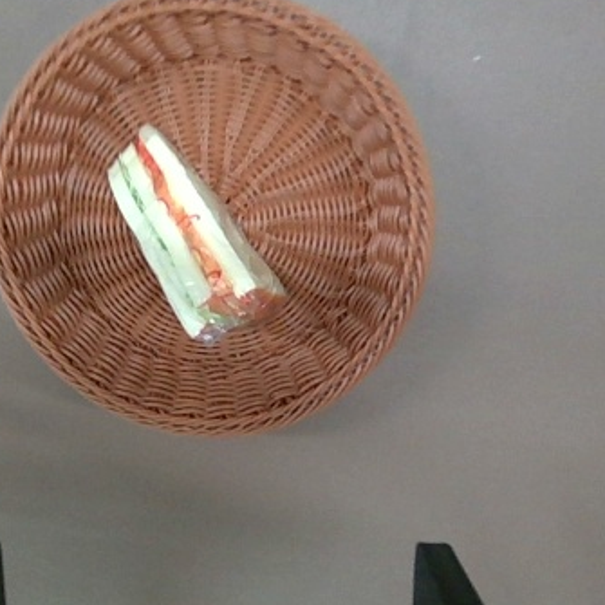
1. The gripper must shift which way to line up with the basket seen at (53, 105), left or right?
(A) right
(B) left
(B)
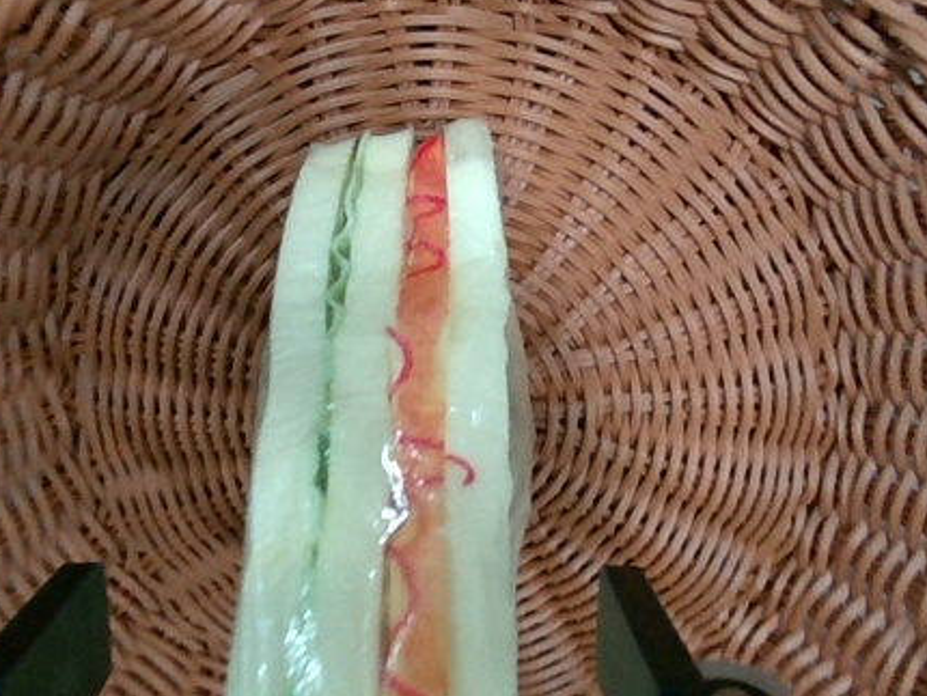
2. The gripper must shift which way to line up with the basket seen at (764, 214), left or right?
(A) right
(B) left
(A)
